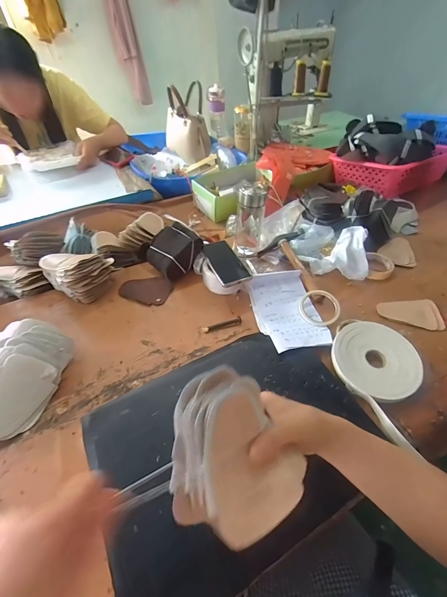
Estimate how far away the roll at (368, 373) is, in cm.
54.0
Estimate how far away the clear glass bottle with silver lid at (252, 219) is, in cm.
73.1
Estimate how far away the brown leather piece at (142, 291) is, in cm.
70.2
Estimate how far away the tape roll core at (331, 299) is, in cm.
64.9
